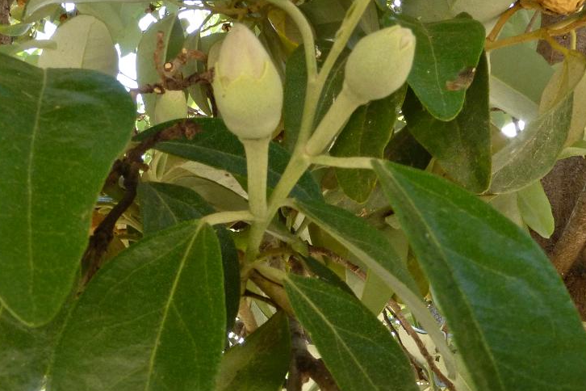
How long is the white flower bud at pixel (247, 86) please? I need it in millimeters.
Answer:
Approx. 22 mm
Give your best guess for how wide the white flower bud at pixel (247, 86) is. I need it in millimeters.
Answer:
Approx. 12 mm
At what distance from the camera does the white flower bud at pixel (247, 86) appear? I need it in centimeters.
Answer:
Approx. 24.7 cm
